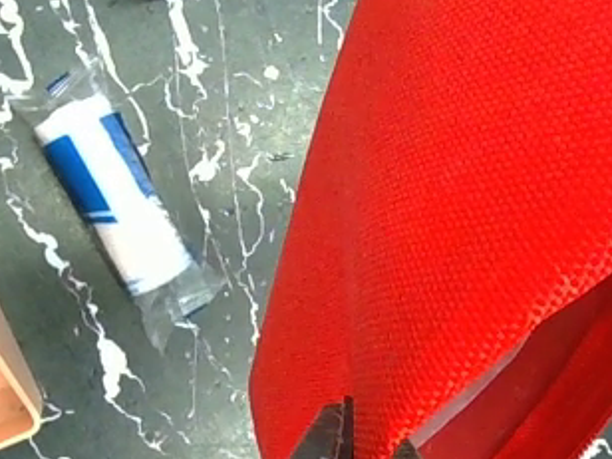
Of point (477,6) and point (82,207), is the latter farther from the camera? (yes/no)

Yes.

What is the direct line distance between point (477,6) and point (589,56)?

2.4 cm.

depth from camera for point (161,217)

34.3 cm.

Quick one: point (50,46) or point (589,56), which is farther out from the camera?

Point (50,46).

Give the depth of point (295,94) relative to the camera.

38.4 cm.

